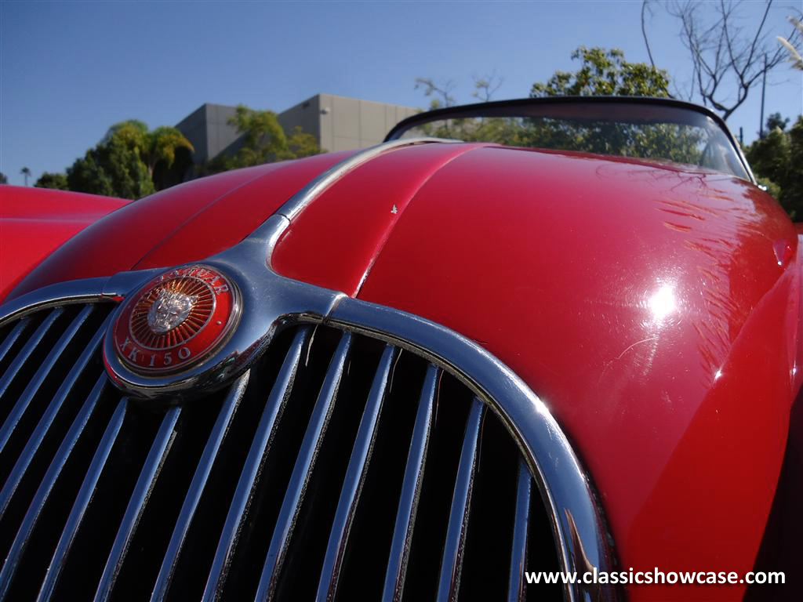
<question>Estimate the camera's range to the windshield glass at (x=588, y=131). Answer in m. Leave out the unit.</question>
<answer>2.810</answer>
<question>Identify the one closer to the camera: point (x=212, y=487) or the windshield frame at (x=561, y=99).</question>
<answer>point (x=212, y=487)</answer>
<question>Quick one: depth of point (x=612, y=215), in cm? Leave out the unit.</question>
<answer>160.8</answer>
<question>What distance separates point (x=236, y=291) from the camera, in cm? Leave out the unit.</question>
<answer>148.3</answer>
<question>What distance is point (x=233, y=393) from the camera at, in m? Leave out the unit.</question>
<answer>1.413</answer>
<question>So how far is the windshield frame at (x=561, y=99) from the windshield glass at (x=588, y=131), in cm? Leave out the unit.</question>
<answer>18.3</answer>
